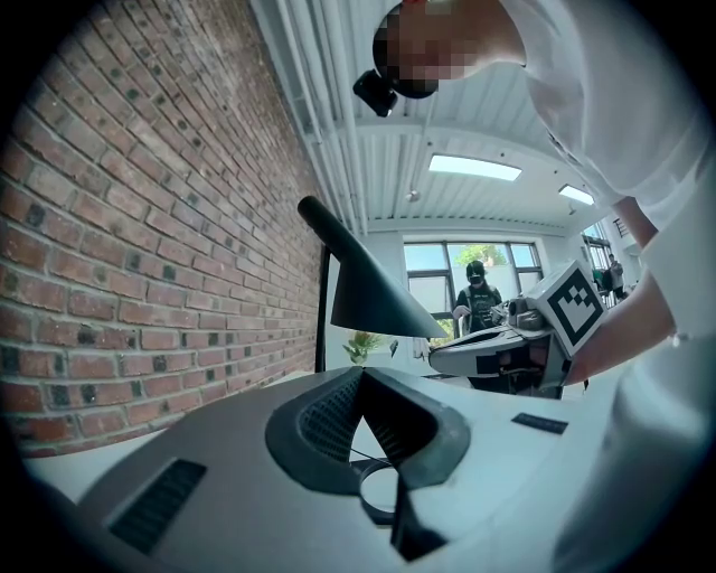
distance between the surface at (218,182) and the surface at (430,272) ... 131.7 inches.
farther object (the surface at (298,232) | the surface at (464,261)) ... The surface at (464,261).
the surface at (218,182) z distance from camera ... 17.6 inches.
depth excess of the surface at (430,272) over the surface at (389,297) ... 118.3 inches.
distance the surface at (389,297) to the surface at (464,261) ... 147.9 inches.
